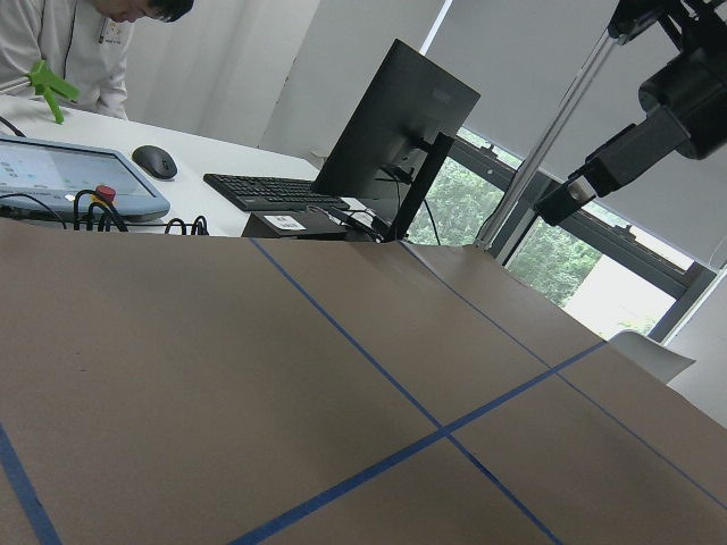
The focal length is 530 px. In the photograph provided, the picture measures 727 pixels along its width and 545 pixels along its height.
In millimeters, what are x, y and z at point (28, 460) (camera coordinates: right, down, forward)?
(-216, 120, 338)

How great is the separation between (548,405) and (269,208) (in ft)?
2.380

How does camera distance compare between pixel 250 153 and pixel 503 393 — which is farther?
pixel 250 153

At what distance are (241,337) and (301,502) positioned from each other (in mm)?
204

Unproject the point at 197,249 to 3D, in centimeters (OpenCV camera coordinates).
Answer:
(-21.6, -3.3, 68.4)

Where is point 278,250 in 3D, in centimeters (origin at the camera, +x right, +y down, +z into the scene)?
(-12.9, -3.7, 80.0)

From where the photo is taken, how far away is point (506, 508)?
1.740 ft

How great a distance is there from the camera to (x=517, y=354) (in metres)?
0.901

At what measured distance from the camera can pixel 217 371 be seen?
499 mm

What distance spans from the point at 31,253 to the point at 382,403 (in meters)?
0.389

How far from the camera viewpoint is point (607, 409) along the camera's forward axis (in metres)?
0.883

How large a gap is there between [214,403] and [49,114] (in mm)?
934

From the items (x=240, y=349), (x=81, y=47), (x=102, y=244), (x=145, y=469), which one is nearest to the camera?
(x=145, y=469)

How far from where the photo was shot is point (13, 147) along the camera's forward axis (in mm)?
843

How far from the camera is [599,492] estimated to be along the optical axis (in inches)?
25.29

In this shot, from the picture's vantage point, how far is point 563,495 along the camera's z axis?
0.599 meters

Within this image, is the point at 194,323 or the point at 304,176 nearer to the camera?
the point at 194,323

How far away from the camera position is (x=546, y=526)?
21.14 inches

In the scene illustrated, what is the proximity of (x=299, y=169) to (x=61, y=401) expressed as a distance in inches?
51.60

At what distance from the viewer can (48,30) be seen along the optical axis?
1313 mm

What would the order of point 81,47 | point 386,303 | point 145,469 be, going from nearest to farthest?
point 145,469 < point 386,303 < point 81,47

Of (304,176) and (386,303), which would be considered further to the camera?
(304,176)

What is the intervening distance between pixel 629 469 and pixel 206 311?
0.610 meters
